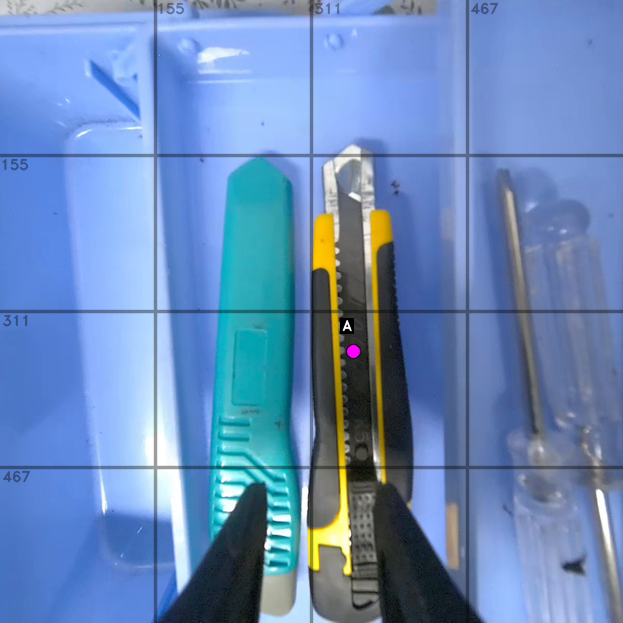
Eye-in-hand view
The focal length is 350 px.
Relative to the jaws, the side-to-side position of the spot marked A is 1.2 cm to the right.
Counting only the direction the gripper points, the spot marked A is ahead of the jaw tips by 4.1 cm.
